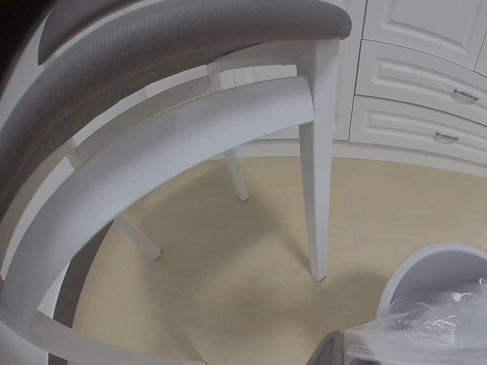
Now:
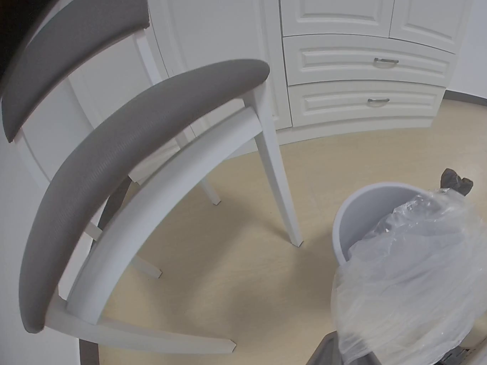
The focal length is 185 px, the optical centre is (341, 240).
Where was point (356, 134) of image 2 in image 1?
[413, 166]
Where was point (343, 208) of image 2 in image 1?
[399, 271]
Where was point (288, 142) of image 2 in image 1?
[339, 156]
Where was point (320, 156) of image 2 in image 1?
[370, 180]
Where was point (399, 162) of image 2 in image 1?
[454, 210]
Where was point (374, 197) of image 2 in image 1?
[440, 260]
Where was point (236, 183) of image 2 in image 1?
[270, 184]
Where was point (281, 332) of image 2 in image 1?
out of view
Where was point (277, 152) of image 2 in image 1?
[327, 161]
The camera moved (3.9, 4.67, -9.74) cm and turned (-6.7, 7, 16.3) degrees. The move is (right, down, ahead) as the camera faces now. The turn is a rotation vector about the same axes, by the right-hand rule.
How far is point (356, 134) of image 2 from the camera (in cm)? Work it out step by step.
Same point in image 1: (413, 166)
Lens distortion: too large to triangulate
Estimated depth ≈ 83.5 cm
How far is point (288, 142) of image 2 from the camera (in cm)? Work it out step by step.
Same point in image 1: (339, 156)
Lens distortion: too large to triangulate
Estimated depth ≈ 77.2 cm
